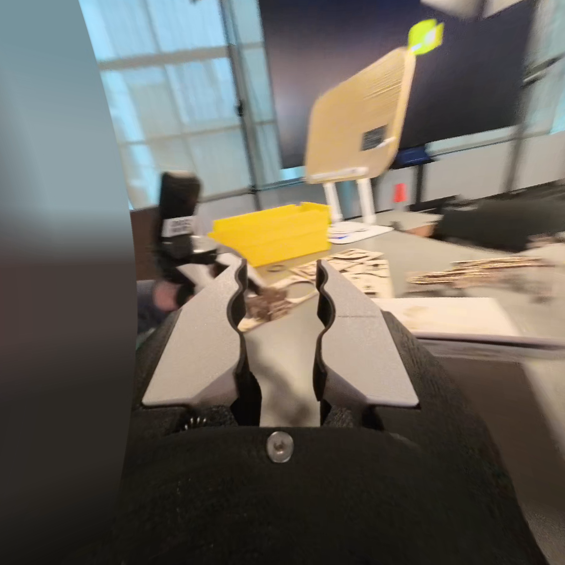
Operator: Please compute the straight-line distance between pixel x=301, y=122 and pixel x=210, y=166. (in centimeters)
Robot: 165.5 cm
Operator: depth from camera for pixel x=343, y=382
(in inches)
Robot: 2.6 in
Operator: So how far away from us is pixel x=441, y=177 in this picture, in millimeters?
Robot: 3295 mm
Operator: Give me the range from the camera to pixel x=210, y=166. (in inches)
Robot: 107.5 in
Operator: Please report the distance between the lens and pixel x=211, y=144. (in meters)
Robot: 2.657 m
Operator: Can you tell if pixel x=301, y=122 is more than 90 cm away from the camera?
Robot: yes
